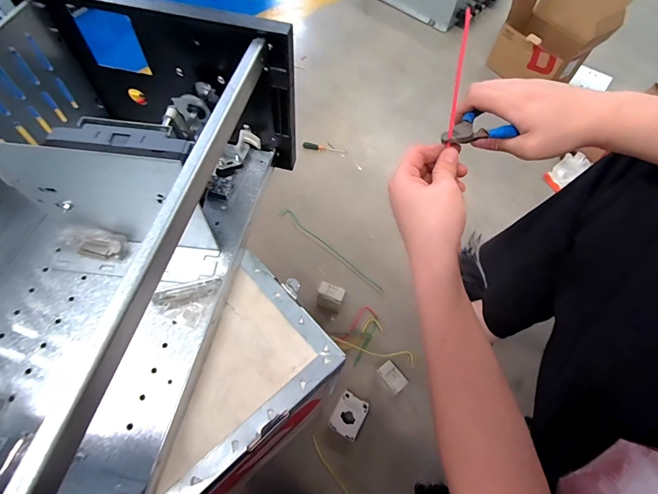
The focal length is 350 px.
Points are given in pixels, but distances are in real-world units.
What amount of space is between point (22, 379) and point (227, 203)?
0.873 feet

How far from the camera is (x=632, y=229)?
431 mm

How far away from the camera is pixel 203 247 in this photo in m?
0.408

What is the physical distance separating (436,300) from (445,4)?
5.083ft

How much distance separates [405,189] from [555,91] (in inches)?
7.85

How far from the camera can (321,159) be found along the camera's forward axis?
1.121 m

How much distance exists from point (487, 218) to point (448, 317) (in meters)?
0.789

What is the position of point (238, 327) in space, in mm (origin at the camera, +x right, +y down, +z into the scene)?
(-97, 86, 376)

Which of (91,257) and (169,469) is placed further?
(91,257)

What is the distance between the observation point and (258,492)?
694 millimetres

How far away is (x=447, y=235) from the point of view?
346mm

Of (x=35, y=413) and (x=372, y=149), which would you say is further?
(x=372, y=149)

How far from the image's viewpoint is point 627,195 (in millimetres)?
418

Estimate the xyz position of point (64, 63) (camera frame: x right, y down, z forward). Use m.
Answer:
(-0.318, -0.221, 0.423)

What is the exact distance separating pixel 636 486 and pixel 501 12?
1922 millimetres

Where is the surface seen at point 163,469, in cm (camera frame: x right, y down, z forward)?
(-14.3, 19.3, 30.5)

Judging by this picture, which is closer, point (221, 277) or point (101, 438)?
point (101, 438)

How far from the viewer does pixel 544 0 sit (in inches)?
51.19

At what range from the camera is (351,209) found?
1.031 m

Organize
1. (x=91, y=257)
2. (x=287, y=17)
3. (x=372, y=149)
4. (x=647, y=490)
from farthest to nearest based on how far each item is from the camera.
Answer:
1. (x=287, y=17)
2. (x=372, y=149)
3. (x=91, y=257)
4. (x=647, y=490)

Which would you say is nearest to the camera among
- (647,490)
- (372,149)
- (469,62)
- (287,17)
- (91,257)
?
(647,490)

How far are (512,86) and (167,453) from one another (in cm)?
51.5

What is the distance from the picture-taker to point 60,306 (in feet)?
1.211
